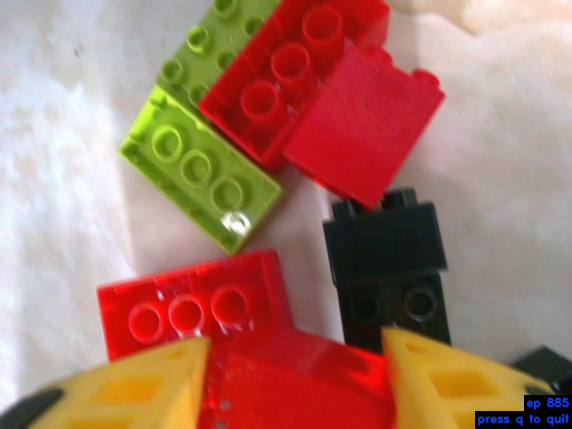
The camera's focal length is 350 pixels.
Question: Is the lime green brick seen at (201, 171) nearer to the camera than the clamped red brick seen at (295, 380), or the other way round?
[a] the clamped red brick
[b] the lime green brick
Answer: a

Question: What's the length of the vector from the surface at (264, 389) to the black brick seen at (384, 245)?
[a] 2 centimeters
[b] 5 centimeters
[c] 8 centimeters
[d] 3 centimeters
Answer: b

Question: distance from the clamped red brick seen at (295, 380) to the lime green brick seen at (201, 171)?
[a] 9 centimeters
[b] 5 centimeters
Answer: a

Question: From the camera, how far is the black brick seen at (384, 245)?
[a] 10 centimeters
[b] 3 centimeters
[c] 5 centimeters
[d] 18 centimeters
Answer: a

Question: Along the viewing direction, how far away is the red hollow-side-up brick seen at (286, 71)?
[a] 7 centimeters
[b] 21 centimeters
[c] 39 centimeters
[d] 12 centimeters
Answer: d

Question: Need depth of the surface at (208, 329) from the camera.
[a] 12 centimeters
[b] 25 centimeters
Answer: a

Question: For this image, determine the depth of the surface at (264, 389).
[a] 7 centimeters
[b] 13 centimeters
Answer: a

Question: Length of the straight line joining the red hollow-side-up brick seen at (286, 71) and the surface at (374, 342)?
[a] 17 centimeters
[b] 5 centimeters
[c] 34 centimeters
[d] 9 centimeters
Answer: d

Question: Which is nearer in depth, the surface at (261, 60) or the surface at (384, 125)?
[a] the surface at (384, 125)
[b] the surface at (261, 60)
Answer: a

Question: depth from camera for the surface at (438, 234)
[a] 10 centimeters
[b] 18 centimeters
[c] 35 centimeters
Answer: a

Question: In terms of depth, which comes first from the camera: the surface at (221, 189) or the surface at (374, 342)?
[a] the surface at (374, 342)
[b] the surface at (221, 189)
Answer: a

